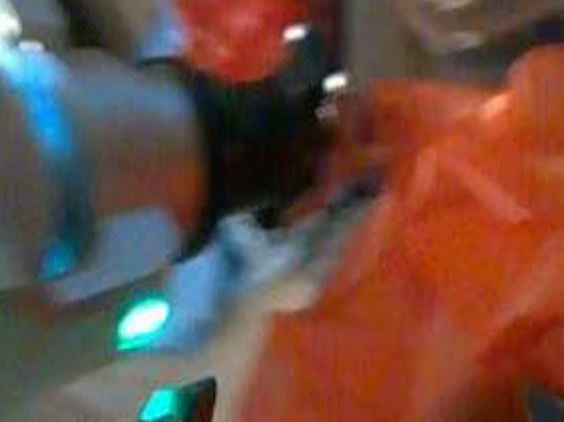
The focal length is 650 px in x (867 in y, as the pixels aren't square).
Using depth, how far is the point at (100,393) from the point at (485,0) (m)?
Looks like 0.925m.
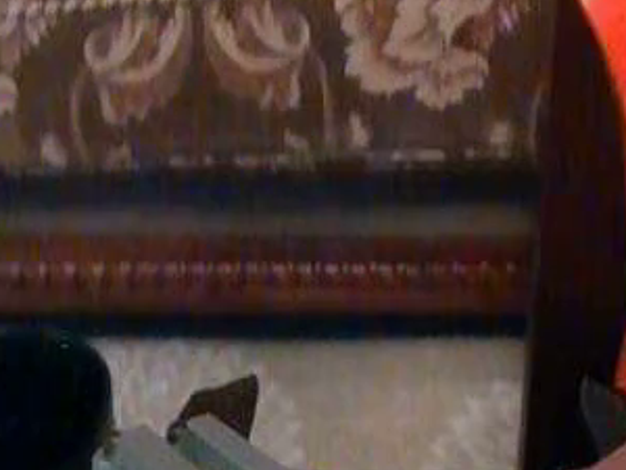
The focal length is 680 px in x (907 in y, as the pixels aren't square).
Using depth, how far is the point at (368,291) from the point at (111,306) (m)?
Looks like 0.381m.
